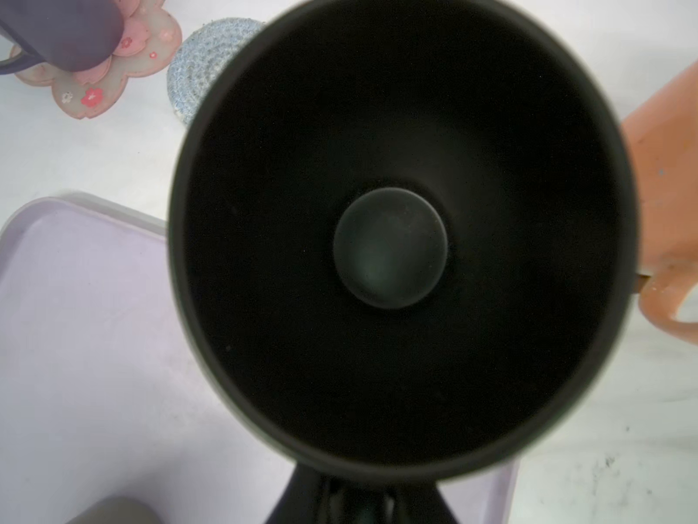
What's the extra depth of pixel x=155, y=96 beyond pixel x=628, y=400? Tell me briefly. 69 mm, approximately.
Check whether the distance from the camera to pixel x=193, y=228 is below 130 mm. yes
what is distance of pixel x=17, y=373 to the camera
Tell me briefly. Approximately 218 mm.
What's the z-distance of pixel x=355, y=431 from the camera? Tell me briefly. Somewhere near 64 mm.
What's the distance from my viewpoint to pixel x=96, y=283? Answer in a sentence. The depth is 223 mm.
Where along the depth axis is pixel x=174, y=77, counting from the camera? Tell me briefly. Looks like 247 mm.
